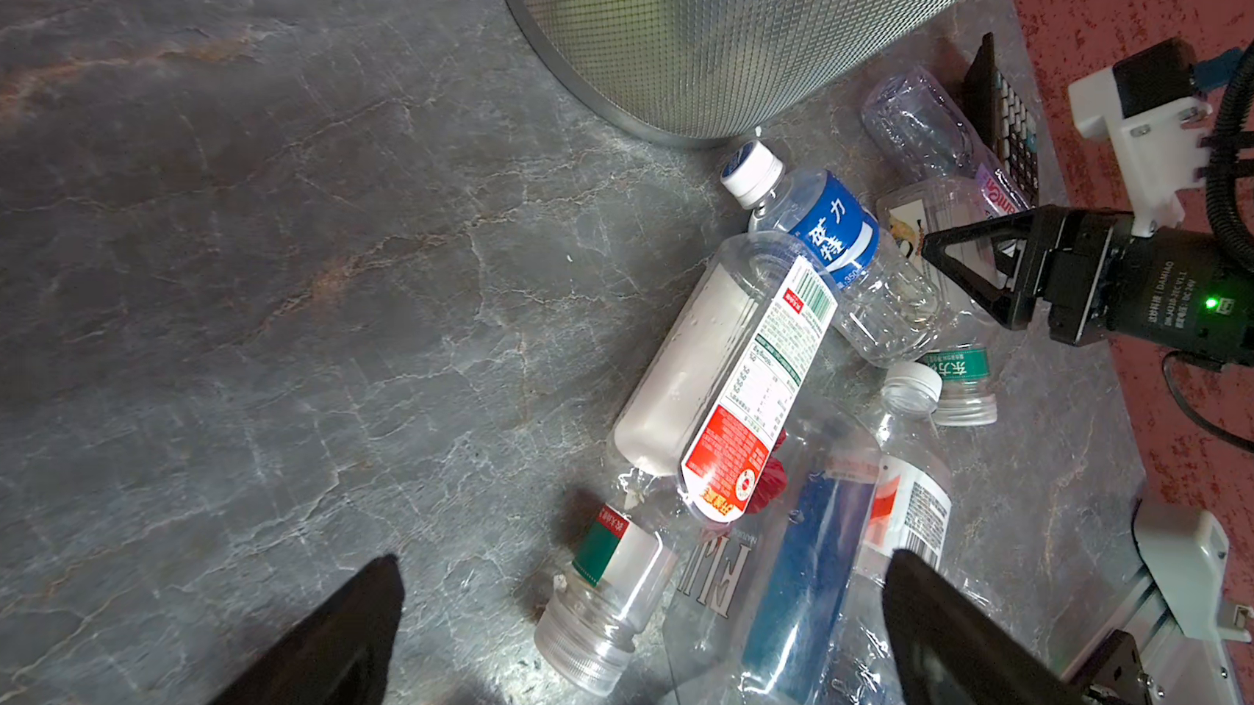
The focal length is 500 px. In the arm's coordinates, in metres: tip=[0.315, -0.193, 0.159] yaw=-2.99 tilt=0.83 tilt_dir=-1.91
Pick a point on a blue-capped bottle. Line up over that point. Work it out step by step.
Blue-capped bottle: pixel (802, 201)
Spot straight below the gripper: (483, 495)
Error right in the picture: about 0.151 m
Error up in the picture: about 0.142 m
Picture right, in the arm's axes = (cos(yaw), sin(yaw)) = (cos(-2.99), sin(-2.99)) = (-0.989, -0.151)
Picture up, in the arm's axes = (-sin(yaw), cos(yaw)) = (0.151, -0.989)
Move = error right * picture right + error up * picture up = 0.151 * (-0.989, -0.151) + 0.142 * (0.151, -0.989) = (-0.128, -0.163) m
Target = tip + move = (0.315, -0.193) + (-0.128, -0.163) = (0.187, -0.356) m
Distance to move = sqrt((-0.128)^2 + (-0.163)^2) = 0.207 m
Lined up already (within 0.02 m)? 0.207 >= 0.02, so no
